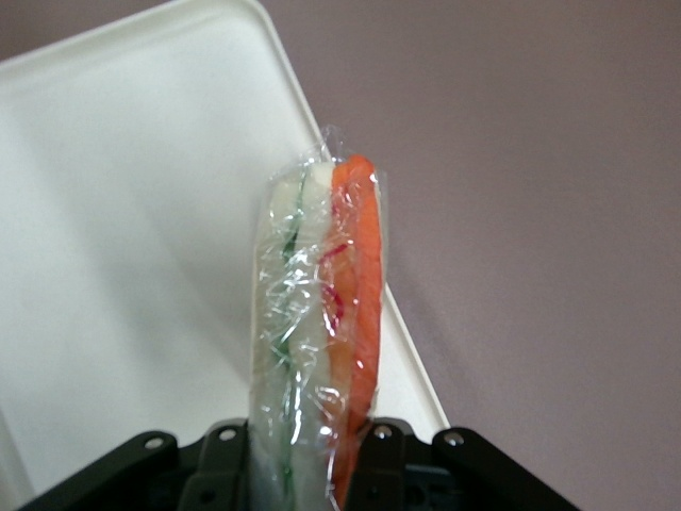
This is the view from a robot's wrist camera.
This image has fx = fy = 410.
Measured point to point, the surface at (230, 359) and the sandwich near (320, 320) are 16.0 cm apart.
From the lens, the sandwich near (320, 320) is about 12.3 cm away.
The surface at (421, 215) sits 28.0 cm from the camera.
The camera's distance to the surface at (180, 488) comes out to 9.0 cm.
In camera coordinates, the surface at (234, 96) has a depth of 27.2 cm.
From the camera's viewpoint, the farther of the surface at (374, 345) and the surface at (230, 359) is the surface at (230, 359).
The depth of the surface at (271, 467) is 9.7 cm.
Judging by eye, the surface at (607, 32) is 29.9 cm from the camera.
